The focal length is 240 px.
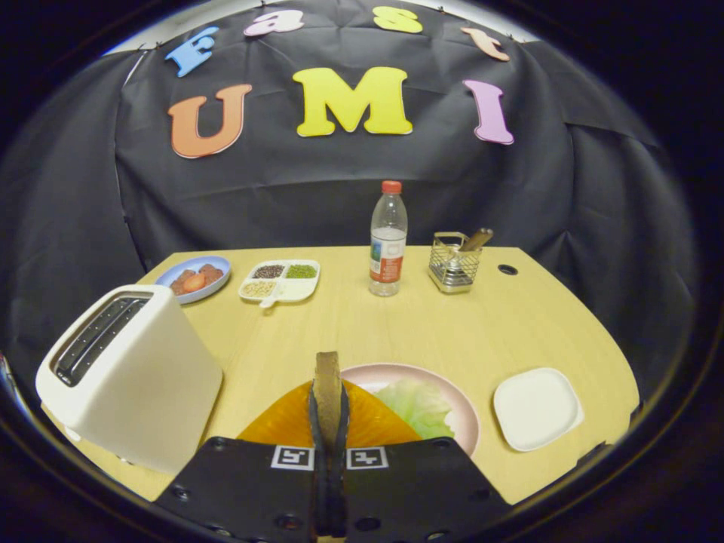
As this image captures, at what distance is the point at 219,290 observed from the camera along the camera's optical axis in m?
0.464

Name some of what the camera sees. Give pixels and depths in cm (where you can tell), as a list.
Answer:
- white toaster (133, 376)
- utensil (455, 261): 44.6 cm
- pink plate (464, 410): 20.9 cm
- wooden table (377, 324): 39.5 cm
- water bottle (388, 239)
- orange ribbed dish (290, 426): 8.0 cm

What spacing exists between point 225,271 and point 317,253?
0.258 m

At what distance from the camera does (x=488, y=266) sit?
58.8 cm

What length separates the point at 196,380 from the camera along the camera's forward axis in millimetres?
192

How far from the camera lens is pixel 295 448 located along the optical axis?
0.059 meters

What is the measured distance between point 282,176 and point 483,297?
675 mm

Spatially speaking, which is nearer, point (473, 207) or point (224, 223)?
point (224, 223)

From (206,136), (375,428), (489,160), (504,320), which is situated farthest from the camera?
(489,160)

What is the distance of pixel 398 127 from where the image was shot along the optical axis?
632mm

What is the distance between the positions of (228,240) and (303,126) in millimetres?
507

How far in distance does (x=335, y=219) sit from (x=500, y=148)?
0.680 m

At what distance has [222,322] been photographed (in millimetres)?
371

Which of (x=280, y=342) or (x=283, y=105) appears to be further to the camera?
(x=283, y=105)

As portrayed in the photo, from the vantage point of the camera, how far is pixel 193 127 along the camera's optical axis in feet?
1.688

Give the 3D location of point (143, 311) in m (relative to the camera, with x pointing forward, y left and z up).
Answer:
(0.148, 0.194, -0.040)

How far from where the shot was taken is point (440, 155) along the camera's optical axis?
2.217 feet

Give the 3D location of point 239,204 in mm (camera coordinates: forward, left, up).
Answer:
(691, 393, 257)
